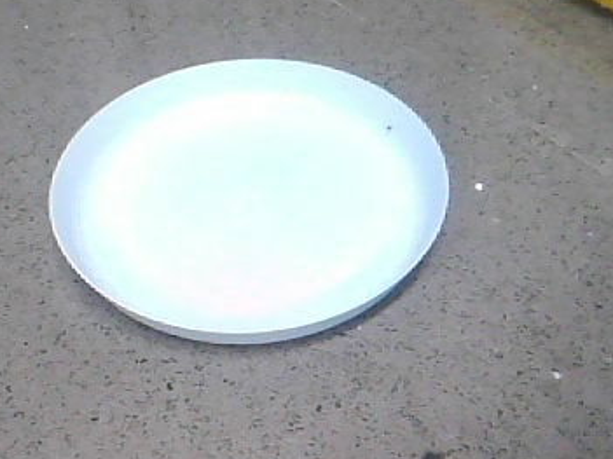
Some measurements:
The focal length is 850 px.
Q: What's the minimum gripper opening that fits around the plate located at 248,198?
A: About 7.2 in across.
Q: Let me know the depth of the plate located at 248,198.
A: Somewhere near 16.3 in.
